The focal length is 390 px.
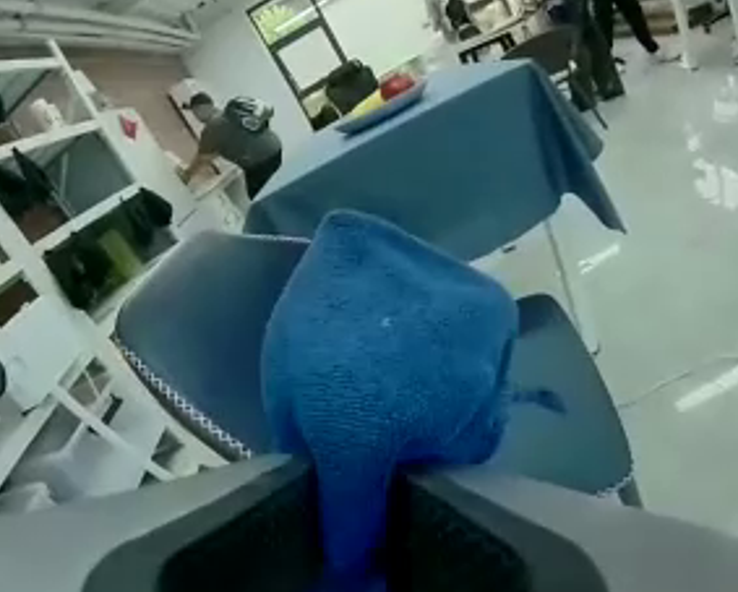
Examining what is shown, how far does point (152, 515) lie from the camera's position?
0.07 meters

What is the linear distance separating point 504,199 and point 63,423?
1.50 metres

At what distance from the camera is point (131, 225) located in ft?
6.31

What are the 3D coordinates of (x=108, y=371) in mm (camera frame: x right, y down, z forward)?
(-1025, 318, 1370)

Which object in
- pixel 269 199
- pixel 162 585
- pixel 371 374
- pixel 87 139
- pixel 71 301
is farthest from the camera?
pixel 87 139

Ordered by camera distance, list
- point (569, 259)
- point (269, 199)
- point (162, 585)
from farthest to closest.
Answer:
point (569, 259), point (269, 199), point (162, 585)

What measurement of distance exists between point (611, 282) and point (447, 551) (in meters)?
1.35

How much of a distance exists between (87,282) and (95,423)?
77.5cm

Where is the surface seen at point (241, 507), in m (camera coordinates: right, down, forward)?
(-0.025, 0.044, 0.074)

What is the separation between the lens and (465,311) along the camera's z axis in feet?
0.39

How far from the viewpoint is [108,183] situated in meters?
1.98

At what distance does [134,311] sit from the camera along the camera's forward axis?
416mm

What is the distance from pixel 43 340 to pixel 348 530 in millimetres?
1430

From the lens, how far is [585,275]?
4.150 feet

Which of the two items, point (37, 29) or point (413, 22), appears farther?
point (413, 22)

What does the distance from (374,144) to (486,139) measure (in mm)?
209

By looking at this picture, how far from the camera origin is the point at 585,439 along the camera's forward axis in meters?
0.45

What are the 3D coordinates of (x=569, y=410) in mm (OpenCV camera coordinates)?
(266, 155, 489)

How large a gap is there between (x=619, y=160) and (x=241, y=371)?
6.733ft

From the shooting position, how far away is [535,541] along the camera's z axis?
0.206 ft

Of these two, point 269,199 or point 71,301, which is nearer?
point 269,199

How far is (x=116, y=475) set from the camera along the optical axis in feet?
3.74

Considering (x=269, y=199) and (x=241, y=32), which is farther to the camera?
(x=241, y=32)
